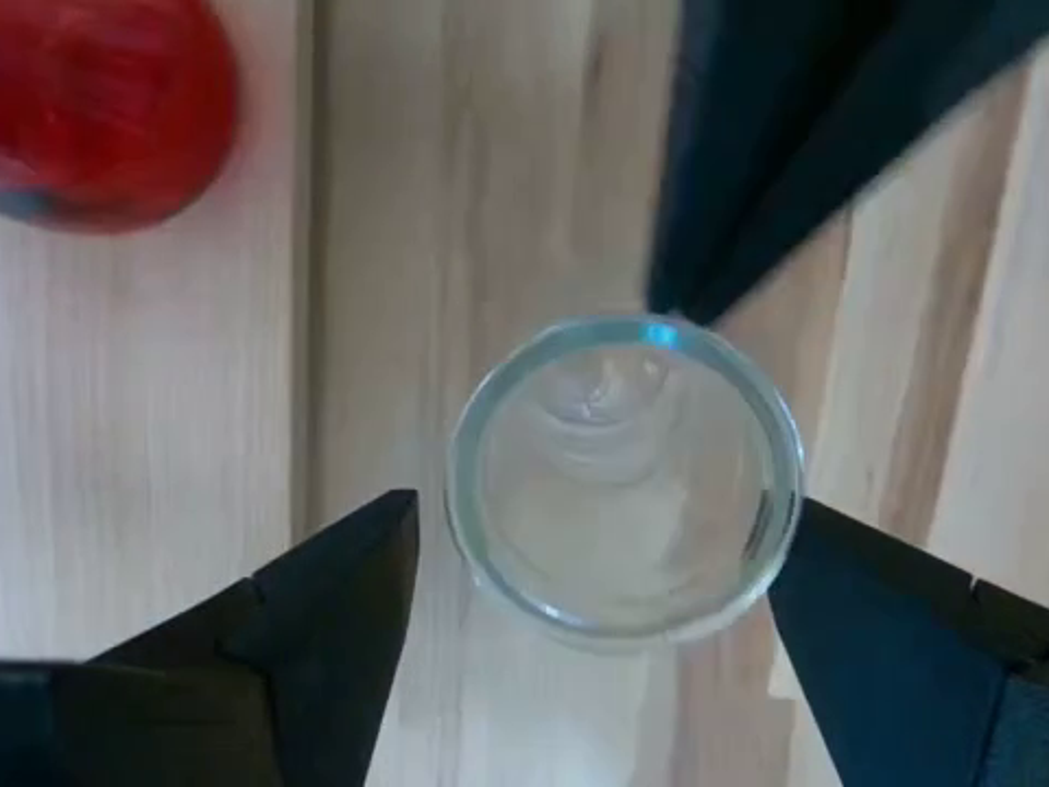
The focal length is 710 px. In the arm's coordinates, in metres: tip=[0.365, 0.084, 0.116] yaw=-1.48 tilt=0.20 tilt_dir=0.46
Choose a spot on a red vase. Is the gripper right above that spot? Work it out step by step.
Red vase: pixel (55, 101)
Spot straight below the gripper: (595, 398)
Offset right in the picture ≈ -0.098 m
Offset up in the picture ≈ 0.070 m
Picture right, in the arm's axes = (cos(yaw), sin(yaw)) = (cos(-1.48), sin(-1.48)) = (0.091, -0.996)
Picture up, in the arm's axes = (-sin(yaw), cos(yaw)) = (0.996, 0.091)
Move = offset right × picture right + offset up × picture up = -0.098 × (0.091, -0.996) + 0.070 × (0.996, 0.091) = (0.061, 0.104) m
Goal = tip + move = (0.365, 0.084) + (0.061, 0.104) = (0.426, 0.188) m
Length of the move = √(0.061² + 0.104²) = 0.121 m
Lined up (within 0.02 m)? 0.121 ≥ 0.02, so no
